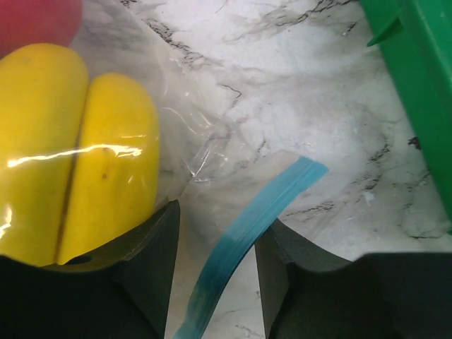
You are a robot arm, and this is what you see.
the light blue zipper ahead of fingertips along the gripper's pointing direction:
0.02 m
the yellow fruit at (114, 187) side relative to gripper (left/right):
Left
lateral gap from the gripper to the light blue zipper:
0.04 m to the right
